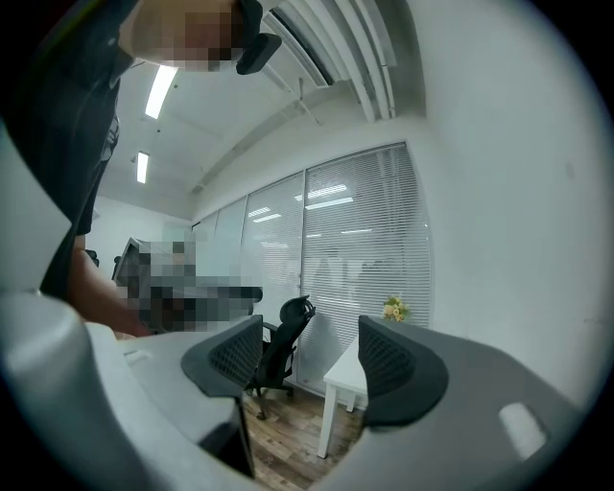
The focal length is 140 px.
Can you tell how far the surface at (374, 251) is from the camera? Answer in m. Return JSON. -> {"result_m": 1.11}
Determine whether the surface at (422, 303) is located at a distance greater than 0.38 meters from the camera. Return JSON. -> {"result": true}
The surface at (344, 346) or the surface at (225, 195), farther from camera? Return JSON. -> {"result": "surface at (225, 195)"}
Less than 4 meters between the lens and the surface at (271, 202)? Return JSON. -> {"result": true}
How do the surface at (228, 251) and the surface at (303, 132) compare, which is closer to the camera? Return JSON. -> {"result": "surface at (303, 132)"}
